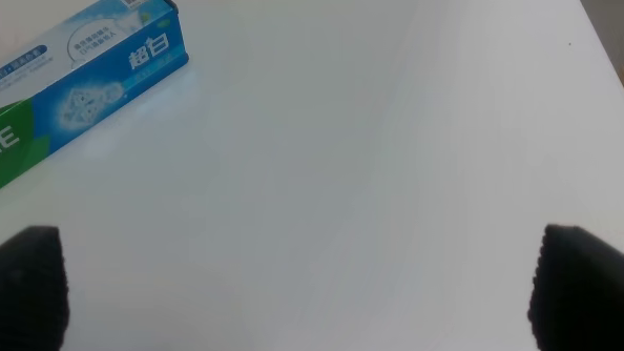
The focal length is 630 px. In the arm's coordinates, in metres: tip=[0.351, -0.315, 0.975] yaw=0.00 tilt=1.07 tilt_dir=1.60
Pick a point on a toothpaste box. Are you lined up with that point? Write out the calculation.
Toothpaste box: pixel (58, 84)
Where the gripper would land if lowered vertically: below the picture
Gap right in the picture ≈ -0.157 m
Gap up in the picture ≈ 0.216 m
Picture right, in the arm's axes = (cos(yaw), sin(yaw)) = (cos(0.00), sin(0.00)) = (1.000, 0.000)
Picture up, in the arm's axes = (-sin(yaw), cos(yaw)) = (0.000, 1.000)
Move = gap right × picture right + gap up × picture up = -0.157 × (1.000, 0.000) + 0.216 × (0.000, 1.000) = (-0.157, 0.216) m
Target = tip + move = (0.351, -0.315) + (-0.157, 0.216) = (0.194, -0.099) m
Length of the move = √((-0.157)² + 0.216²) = 0.267 m
Lined up (within 0.02 m)? 0.267 ≥ 0.02, so no
